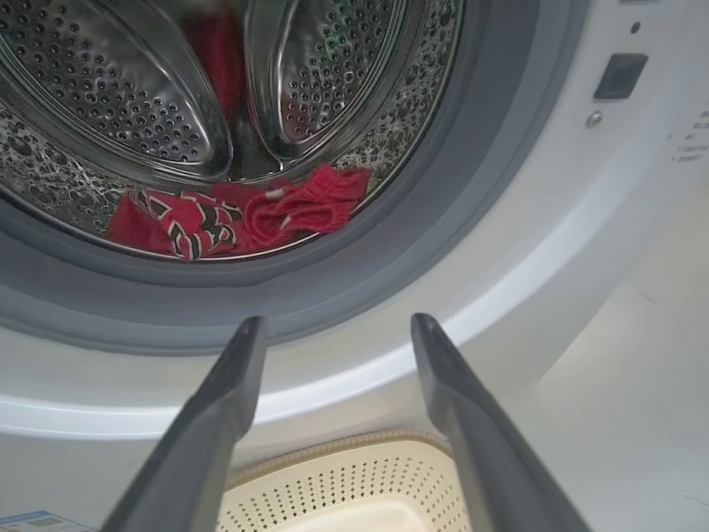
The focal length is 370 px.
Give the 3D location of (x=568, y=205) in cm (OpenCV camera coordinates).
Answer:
(12.9, -3.6, 23.0)

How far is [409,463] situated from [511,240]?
0.876ft

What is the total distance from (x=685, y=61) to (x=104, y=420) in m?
0.380

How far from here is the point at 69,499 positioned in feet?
0.892

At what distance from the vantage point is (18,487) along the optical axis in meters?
0.237

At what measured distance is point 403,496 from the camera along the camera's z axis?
42.5 cm

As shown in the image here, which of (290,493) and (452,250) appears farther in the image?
(290,493)

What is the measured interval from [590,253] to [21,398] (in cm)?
37.2

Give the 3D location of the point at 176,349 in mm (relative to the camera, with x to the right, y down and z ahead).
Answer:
(-113, 53, 225)

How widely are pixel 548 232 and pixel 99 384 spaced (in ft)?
1.009

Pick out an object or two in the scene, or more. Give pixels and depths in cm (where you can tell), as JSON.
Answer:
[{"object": "clothes", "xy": [241, 217]}, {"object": "washing machine", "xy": [528, 244], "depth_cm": 24.9}]

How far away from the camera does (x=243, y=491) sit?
1.052 feet

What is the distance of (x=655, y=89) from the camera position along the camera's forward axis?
0.176 m

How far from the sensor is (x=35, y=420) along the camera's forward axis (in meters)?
0.208

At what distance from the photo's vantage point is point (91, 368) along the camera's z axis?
0.214 metres

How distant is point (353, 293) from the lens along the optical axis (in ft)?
0.801

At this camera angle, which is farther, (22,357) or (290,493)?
(290,493)

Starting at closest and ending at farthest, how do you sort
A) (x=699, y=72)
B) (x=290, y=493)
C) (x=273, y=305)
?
(x=699, y=72), (x=273, y=305), (x=290, y=493)
